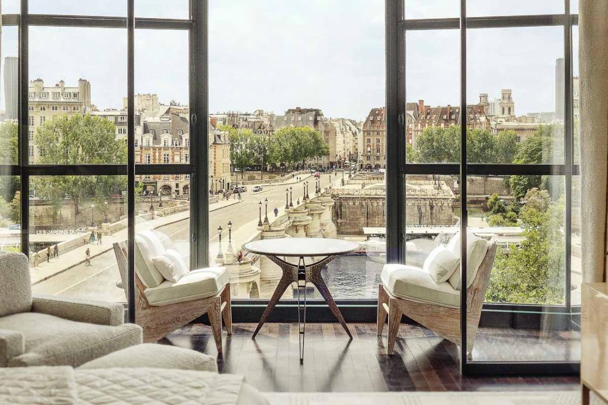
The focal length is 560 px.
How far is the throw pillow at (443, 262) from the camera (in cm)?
372.1
